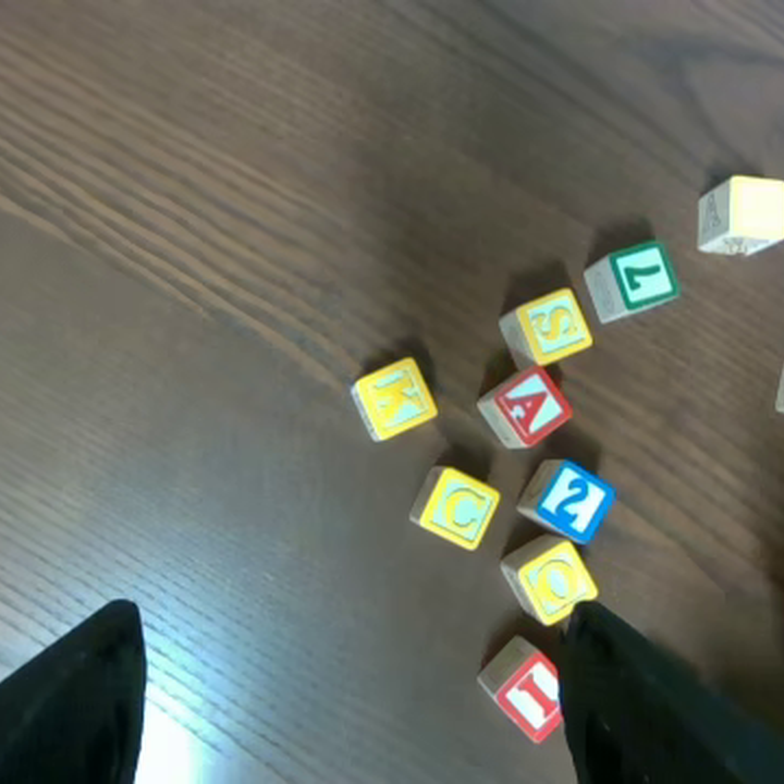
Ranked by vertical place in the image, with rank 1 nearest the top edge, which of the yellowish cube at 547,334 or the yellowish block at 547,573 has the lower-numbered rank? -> the yellowish cube
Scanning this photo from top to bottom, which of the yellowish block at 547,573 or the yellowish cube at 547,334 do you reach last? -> the yellowish block
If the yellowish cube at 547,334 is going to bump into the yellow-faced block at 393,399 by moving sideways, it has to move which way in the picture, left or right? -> left
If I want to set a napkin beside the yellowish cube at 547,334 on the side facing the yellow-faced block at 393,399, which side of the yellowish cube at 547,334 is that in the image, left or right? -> left
